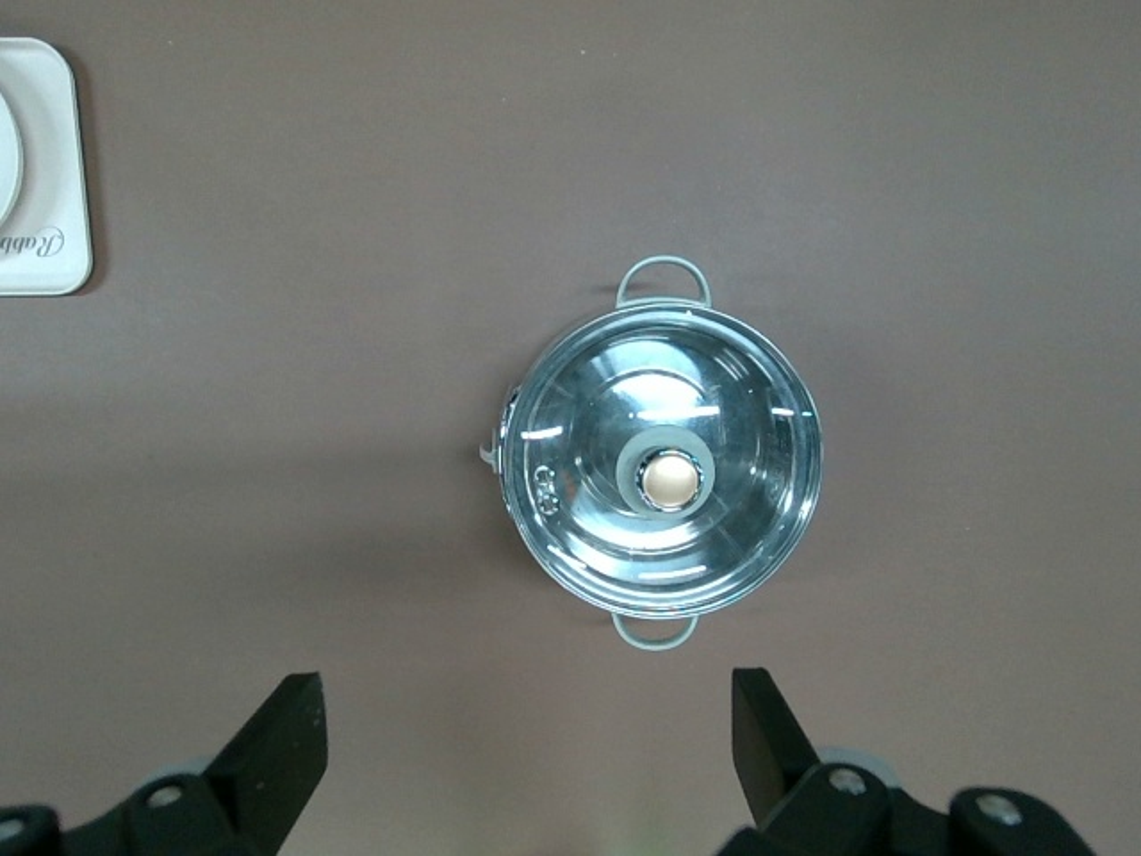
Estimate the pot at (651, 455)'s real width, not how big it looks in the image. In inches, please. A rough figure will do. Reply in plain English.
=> It measures about 10 inches.
